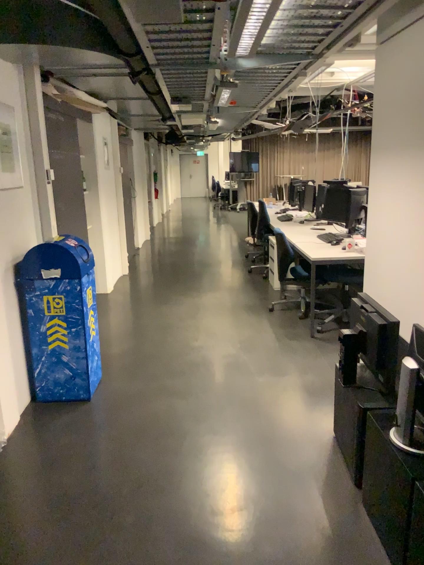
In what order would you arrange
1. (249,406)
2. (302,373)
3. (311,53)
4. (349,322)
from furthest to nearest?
(302,373) → (249,406) → (311,53) → (349,322)

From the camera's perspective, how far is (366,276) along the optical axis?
7.86 feet

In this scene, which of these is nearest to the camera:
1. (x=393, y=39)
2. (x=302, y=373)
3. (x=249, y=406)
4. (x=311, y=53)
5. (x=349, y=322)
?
(x=393, y=39)

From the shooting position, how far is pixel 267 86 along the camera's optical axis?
152 inches

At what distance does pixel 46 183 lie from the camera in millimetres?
3244

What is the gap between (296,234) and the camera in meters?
4.78

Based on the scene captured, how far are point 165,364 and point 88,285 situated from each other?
945 millimetres

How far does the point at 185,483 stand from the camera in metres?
2.32

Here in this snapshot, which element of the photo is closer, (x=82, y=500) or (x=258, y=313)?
(x=82, y=500)

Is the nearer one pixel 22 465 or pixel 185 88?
pixel 22 465

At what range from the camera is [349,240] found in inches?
170

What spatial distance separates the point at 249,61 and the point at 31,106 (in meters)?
1.41

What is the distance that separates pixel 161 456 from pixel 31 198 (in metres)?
1.84

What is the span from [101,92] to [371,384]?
3476 mm

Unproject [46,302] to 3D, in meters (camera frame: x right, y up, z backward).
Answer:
(-1.05, -0.17, -3.02)

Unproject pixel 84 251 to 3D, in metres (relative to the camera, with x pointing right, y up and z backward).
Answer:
(-0.89, 0.17, -3.31)

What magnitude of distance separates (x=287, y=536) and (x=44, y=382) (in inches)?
74.0

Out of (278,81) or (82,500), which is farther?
(278,81)

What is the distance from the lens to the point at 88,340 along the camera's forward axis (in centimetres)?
317

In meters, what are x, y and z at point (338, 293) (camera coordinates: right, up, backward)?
(1.22, -0.17, -4.54)

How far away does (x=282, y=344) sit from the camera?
13.4ft

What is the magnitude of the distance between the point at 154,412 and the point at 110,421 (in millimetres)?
278

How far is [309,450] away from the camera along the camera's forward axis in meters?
2.57
